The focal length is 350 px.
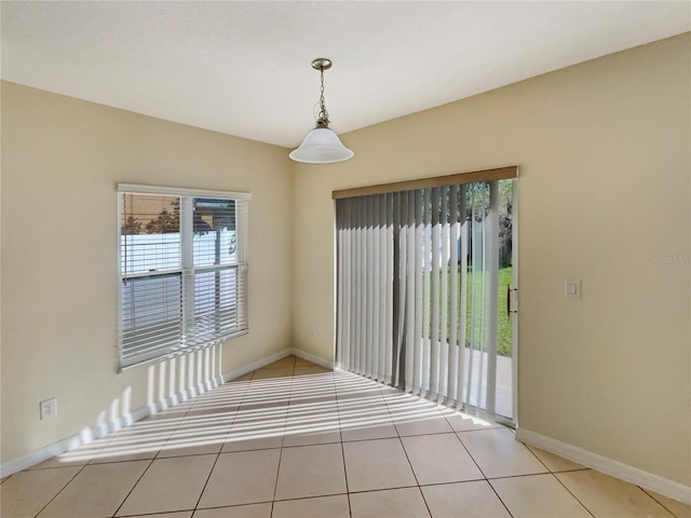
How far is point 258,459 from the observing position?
2303 mm

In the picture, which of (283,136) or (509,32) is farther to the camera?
(283,136)

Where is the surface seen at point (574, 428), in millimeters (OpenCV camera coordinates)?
(1474, 1093, 2221)

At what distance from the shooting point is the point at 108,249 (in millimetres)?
2596

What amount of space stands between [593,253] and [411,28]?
65.6 inches

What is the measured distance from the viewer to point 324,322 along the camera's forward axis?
12.6 ft

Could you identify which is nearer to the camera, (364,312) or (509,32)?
(509,32)

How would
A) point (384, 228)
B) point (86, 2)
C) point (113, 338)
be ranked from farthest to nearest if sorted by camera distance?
point (384, 228)
point (113, 338)
point (86, 2)

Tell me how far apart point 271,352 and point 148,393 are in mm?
1349

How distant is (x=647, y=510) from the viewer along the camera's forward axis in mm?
1810

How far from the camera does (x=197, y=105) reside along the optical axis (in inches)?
104

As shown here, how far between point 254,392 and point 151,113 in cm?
257

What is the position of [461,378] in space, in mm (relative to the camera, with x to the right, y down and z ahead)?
(933, 959, 2779)

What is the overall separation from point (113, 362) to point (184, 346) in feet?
1.85

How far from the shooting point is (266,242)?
3799 mm

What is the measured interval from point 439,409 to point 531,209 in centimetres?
174

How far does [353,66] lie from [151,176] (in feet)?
6.14

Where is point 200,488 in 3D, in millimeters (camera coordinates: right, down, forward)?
(-854, 1349, 2031)

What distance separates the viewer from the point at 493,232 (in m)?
2.54

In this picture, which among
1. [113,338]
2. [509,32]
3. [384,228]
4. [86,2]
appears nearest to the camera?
[86,2]

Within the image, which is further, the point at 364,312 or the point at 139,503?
the point at 364,312

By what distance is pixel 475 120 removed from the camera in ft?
8.38

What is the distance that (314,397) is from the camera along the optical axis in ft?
10.3
